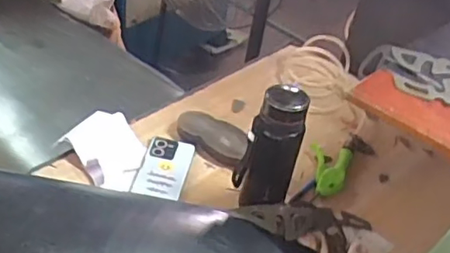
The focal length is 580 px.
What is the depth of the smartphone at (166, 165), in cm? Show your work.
Edges: (173, 139), (153, 197)
Real size across the view ≈ 10.4 cm
Apparent size = √((173 - 153)² + (197 - 139)²) = 61 px
Distance from the camera = focal length · real size / apparent size = 580 · 10.4 / 61 = 98.9 cm
